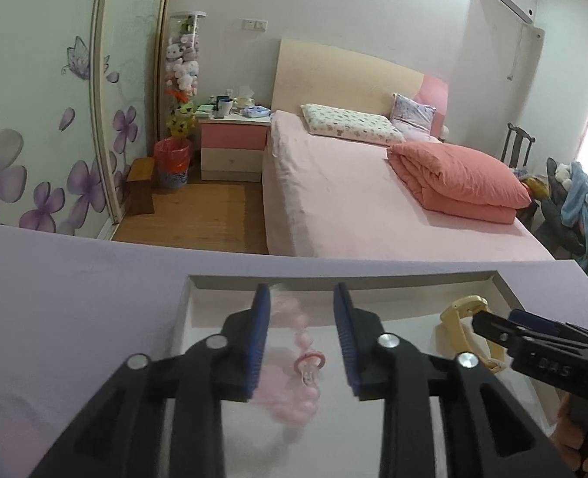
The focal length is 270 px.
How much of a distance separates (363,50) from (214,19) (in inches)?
44.31

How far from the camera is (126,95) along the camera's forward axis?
3.733ft

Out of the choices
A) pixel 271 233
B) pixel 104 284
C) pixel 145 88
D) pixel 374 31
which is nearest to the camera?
pixel 104 284

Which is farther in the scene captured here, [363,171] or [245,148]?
[245,148]

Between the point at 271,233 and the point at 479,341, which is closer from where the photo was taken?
the point at 479,341

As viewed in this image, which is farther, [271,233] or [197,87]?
[197,87]

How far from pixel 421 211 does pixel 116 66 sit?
5.421ft

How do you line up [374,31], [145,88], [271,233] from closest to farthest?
[271,233], [145,88], [374,31]

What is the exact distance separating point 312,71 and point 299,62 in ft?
0.386

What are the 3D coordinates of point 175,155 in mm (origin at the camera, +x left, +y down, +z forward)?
(743, -515, 1497)

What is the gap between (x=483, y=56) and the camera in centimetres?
159.5

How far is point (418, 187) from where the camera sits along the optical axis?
1141 millimetres

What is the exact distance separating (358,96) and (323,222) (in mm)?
1428

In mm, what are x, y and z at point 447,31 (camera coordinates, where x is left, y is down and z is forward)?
(-1302, -1759, 1468)

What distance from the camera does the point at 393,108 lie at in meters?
1.799

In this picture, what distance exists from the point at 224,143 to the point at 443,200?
1.342m

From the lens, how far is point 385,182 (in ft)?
3.913

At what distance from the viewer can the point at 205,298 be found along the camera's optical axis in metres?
0.191

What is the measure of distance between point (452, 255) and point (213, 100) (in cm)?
177.9

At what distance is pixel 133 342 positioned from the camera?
0.165 m

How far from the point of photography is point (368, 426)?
145 millimetres

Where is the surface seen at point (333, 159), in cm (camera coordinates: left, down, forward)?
(-19.9, -39.7, 128.6)

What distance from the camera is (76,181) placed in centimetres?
86.1
